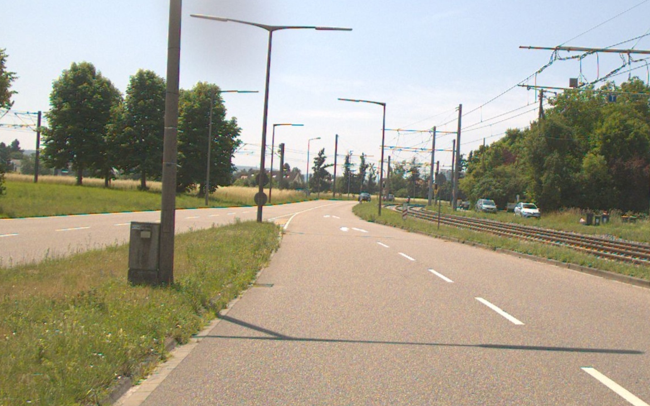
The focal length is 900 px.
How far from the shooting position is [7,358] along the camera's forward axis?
674cm

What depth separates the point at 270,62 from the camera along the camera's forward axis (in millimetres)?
41458

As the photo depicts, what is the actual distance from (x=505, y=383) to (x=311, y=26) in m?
35.2

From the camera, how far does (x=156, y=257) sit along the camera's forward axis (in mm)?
13488

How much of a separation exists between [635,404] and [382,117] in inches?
2538

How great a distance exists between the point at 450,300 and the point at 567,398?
683cm

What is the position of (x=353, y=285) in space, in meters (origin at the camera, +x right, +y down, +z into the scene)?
(0.51, 1.39, 15.99)

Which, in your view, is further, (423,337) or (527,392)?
(423,337)

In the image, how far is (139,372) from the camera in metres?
7.54

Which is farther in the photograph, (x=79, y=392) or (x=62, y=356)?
(x=62, y=356)

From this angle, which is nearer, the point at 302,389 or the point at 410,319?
the point at 302,389

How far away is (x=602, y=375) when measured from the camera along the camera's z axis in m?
7.82

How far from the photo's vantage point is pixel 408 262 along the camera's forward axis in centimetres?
2179

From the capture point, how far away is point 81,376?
20.8 feet

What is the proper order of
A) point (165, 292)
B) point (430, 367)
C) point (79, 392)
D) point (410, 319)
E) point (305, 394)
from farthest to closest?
1. point (165, 292)
2. point (410, 319)
3. point (430, 367)
4. point (305, 394)
5. point (79, 392)

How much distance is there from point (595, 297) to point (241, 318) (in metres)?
6.38

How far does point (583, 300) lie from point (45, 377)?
9.82 m

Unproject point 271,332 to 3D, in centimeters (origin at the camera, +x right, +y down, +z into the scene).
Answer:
(-60, 139, 1022)

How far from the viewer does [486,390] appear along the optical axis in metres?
7.12

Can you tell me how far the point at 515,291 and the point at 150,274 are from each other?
6.10m

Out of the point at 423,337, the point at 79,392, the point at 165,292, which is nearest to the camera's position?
the point at 79,392

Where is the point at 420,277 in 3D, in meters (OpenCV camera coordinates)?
(1.89, 1.41, 17.70)

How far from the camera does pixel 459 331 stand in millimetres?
10400
